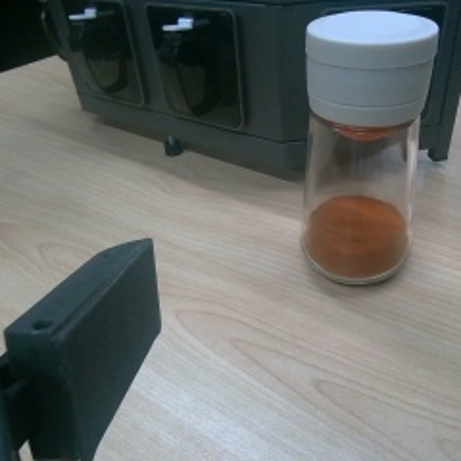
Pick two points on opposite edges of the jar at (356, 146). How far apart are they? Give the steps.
True span ≈ 4.6 cm
Edges: (308, 146), (417, 148)
Span in the image = sqrt((417 - 308)^2 + (148 - 146)^2) = 109 px
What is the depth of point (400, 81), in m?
0.146
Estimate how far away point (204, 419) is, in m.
0.161
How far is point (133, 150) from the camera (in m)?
0.340
